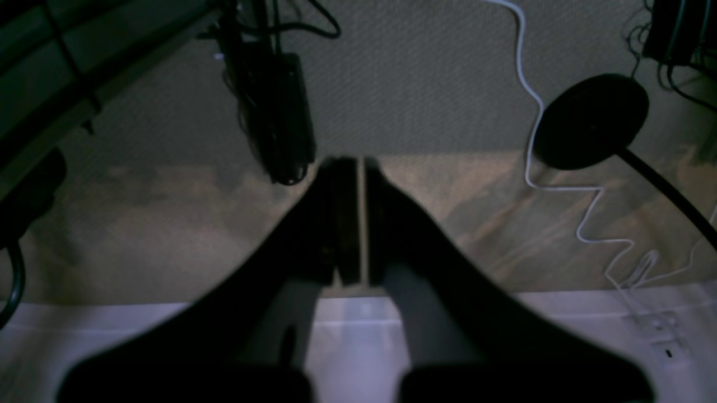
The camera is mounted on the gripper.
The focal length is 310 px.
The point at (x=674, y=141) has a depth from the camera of 10.1 inches.
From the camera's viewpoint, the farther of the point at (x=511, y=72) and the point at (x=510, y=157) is the point at (x=510, y=157).
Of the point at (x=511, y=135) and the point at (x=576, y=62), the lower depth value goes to the point at (x=576, y=62).
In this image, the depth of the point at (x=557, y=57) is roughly 8.1 inches.
